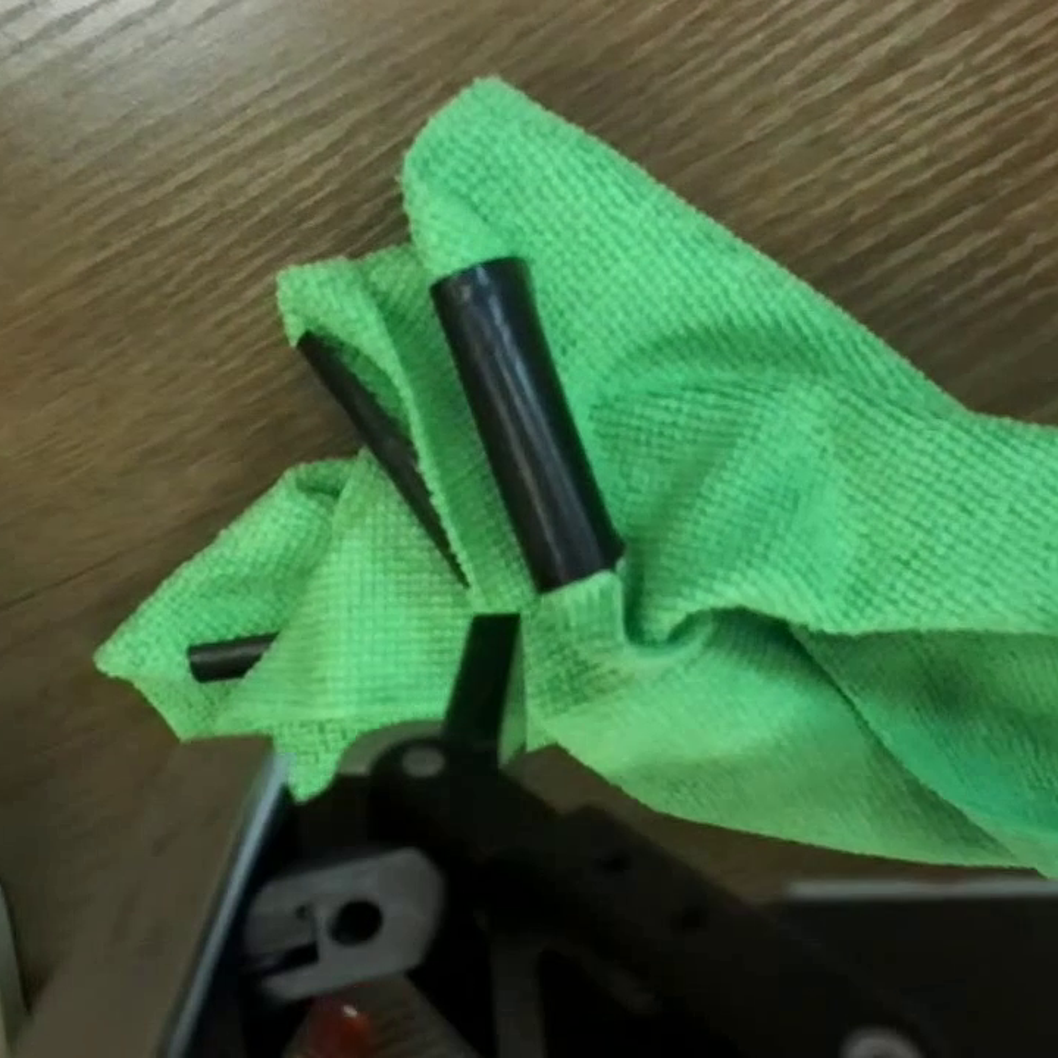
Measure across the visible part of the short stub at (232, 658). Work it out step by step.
Actual size ≈ 1.4 cm
Edges: (188, 666), (263, 653)
Size in the image = √((263 - 188)² + (666 - 653)²) = 76 px
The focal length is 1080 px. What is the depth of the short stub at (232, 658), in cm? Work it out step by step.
Distance = focal length · actual size / size in the image = 1080 · 1.4 / 76 = 19.9 cm
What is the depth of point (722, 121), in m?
0.190
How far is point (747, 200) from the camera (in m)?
0.195
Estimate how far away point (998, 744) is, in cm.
18.2
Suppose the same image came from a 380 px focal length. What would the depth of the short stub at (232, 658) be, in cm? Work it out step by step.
Distance = focal length · actual size / size in the image = 380 · 1.4 / 76 = 7.0 cm
